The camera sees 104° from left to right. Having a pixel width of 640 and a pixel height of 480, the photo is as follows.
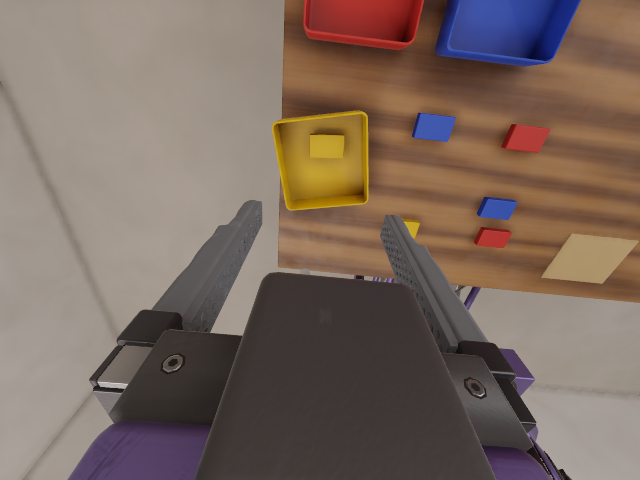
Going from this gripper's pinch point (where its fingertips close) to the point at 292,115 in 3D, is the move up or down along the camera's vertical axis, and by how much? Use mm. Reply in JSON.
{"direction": "up", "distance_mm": 183}

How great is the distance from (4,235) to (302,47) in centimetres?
160.5

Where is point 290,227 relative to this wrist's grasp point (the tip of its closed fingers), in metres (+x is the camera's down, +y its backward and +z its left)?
(-0.011, -0.329, 0.061)

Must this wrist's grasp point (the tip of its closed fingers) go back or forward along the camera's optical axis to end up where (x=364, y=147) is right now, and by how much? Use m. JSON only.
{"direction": "forward", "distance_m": 0.227}

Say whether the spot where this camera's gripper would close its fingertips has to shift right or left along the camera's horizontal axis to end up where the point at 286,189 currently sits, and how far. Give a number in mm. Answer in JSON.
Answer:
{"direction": "left", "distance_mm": 59}

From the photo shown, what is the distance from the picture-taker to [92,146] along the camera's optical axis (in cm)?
117.7

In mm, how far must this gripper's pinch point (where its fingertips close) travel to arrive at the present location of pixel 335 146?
271

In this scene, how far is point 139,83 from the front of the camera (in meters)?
1.045

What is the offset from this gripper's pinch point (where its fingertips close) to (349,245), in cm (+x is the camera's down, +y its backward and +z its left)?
(2.5, -34.7, -5.9)

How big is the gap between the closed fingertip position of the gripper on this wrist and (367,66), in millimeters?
314

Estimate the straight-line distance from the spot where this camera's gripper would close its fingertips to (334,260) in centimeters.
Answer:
37.2

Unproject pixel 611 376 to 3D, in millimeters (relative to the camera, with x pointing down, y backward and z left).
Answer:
(1078, -1974, -2301)

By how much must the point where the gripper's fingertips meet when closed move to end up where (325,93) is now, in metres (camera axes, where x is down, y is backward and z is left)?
(-0.209, -0.212, -0.006)

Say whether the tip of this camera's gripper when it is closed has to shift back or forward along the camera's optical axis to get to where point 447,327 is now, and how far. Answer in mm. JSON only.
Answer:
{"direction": "back", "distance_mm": 83}

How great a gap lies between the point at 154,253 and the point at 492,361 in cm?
174.0

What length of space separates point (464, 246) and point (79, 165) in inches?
66.10

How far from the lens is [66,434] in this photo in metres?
1.478

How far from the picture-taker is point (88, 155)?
1199 millimetres

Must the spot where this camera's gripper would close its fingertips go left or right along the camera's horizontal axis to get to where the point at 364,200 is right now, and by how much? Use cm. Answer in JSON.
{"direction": "right", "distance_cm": 7.4}

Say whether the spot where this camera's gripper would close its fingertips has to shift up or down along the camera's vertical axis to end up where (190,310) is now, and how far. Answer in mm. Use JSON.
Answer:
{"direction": "down", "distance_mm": 37}
